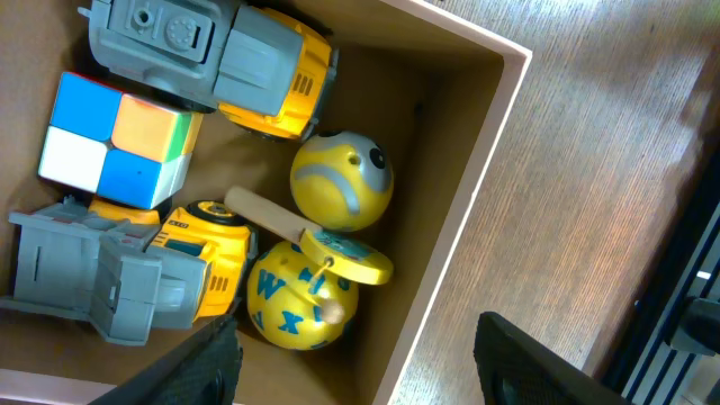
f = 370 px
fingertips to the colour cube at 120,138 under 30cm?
yes
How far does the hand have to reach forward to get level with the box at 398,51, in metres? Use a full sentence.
Ignoring sideways offset, the box at 398,51 is ahead of the fingertips along the gripper's pointing direction by 0.134m.
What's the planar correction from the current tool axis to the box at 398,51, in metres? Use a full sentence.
The sideways and vertical offset from the gripper's axis to the box at 398,51 is 0.020m right and 0.060m up.
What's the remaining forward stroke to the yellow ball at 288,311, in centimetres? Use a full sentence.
The remaining forward travel before the fingers are even with the yellow ball at 288,311 is 7.3cm.
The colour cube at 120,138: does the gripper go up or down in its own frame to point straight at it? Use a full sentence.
In the gripper's own frame, pointing straight at the colour cube at 120,138 requires the gripper to move up.
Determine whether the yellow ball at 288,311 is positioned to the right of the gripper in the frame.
no
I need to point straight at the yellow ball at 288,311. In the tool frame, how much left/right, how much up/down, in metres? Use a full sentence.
The sideways and vertical offset from the gripper's axis to the yellow ball at 288,311 is 0.037m left and 0.060m down.
